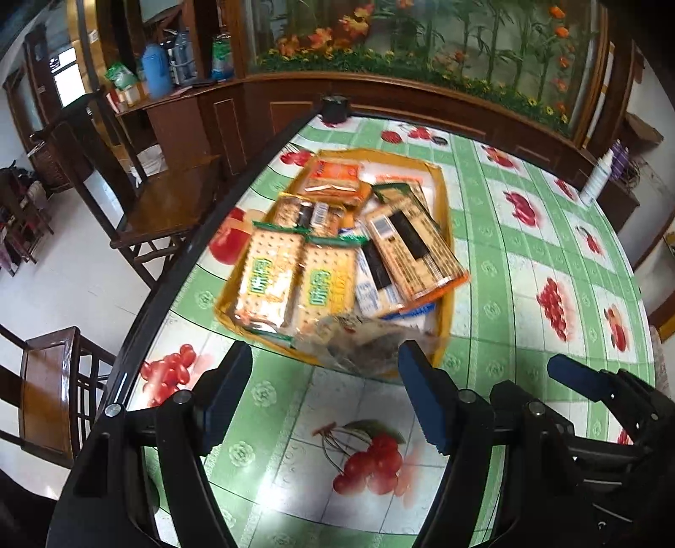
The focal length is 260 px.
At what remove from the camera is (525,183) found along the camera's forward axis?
1.235 ft

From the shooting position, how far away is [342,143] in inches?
16.66

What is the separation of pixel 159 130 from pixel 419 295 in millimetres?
1588

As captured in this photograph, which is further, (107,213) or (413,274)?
(107,213)

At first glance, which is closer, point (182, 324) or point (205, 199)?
point (182, 324)

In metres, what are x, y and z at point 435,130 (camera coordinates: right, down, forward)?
(0.242, -0.321, 0.468)

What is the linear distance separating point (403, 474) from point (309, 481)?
0.073m

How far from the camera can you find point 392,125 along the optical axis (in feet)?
1.556

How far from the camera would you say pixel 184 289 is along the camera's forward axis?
23.5 centimetres

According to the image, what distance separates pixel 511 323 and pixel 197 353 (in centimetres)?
31.6

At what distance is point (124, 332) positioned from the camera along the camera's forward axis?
0.938 m

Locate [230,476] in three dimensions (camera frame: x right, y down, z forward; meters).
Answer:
(-0.075, 0.158, 0.150)

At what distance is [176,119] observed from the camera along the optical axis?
1016 millimetres

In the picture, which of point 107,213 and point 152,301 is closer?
point 152,301

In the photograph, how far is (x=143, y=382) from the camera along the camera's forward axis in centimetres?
18.4

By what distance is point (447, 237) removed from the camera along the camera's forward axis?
0.236 meters

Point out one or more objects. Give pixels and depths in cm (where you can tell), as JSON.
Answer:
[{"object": "white bottle", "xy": [596, 177]}, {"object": "orange-edged pack", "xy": [416, 252], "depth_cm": 19.9}, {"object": "yellow tray", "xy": [441, 198], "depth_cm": 27.8}]

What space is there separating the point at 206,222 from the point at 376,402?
27.0 cm
